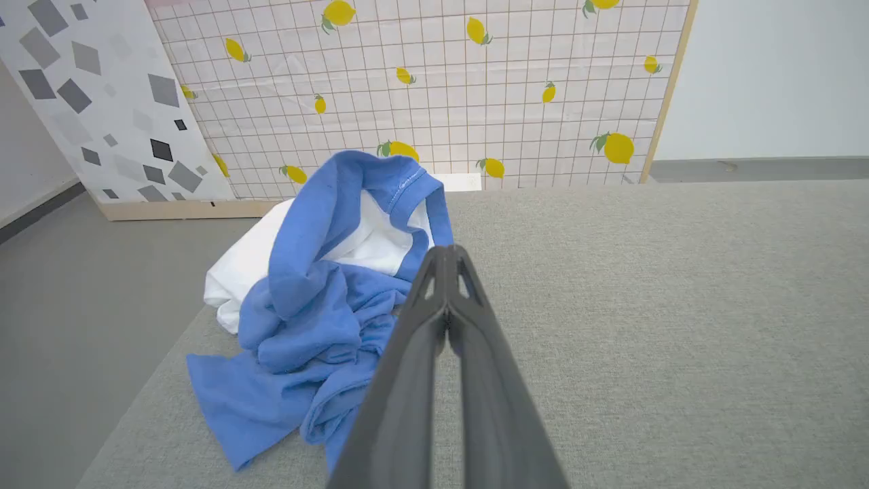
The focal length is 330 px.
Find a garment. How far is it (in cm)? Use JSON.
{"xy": [366, 219], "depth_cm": 28.2}
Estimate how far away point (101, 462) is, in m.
0.21
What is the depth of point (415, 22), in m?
0.76
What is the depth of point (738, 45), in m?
0.88
